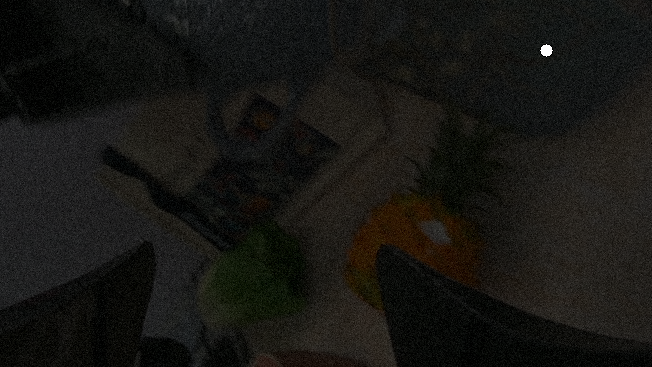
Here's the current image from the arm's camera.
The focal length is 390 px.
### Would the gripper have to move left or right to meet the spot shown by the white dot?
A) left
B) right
B)

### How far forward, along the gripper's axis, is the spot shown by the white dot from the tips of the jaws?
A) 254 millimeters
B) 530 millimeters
A)

